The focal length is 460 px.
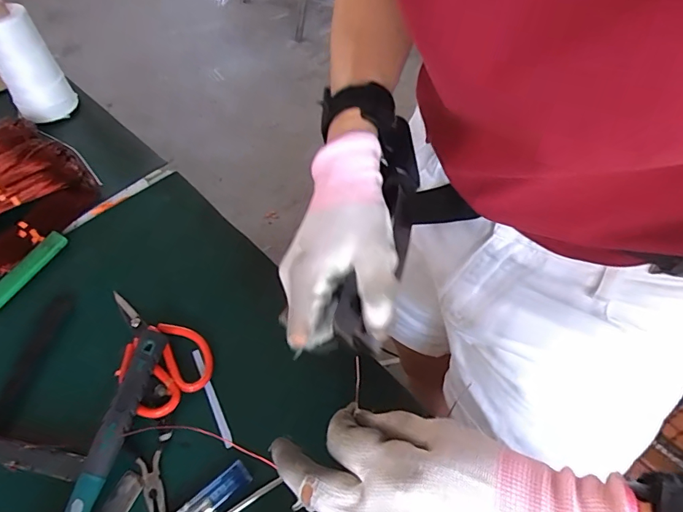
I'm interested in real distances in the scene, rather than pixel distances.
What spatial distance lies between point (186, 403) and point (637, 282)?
389 millimetres

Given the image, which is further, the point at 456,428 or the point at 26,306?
the point at 26,306

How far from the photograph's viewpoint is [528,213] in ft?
1.028

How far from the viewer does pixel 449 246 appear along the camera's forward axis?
417 mm

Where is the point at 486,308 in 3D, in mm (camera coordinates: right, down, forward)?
(126, 46, 413)

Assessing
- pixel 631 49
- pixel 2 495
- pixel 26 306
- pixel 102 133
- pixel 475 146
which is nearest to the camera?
pixel 631 49

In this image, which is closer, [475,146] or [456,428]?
[456,428]

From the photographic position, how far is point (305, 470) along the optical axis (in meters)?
0.235

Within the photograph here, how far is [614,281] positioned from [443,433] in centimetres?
17.4

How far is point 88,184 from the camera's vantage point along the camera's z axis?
603mm

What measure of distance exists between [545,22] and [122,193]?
1.858ft

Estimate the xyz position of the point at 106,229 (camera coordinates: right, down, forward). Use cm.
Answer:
(-30.5, -3.5, 56.5)

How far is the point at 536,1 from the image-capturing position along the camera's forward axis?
187mm

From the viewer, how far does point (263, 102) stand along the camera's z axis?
81.60 inches

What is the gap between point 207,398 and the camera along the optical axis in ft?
1.458

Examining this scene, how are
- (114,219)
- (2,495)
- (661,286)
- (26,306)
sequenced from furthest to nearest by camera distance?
1. (114,219)
2. (26,306)
3. (2,495)
4. (661,286)

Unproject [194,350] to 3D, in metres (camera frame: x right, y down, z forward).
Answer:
(-0.159, 0.101, 0.475)

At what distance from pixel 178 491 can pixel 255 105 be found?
6.240 feet

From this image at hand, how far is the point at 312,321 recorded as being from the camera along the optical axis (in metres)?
0.276

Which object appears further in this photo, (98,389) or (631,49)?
(98,389)

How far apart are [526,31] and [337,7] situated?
0.739 feet

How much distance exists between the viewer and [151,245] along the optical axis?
550 mm

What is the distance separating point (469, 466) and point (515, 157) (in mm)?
160
